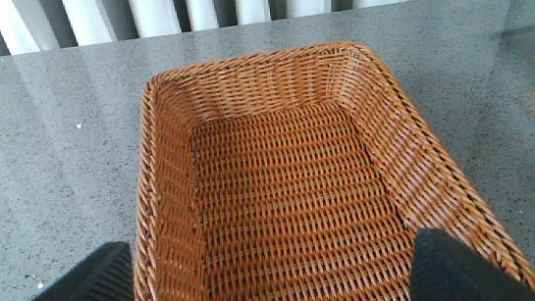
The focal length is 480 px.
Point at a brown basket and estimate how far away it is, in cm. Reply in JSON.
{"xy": [294, 175], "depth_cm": 45.1}
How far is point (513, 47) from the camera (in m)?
0.629
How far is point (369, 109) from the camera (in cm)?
48.3
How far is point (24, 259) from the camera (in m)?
0.409
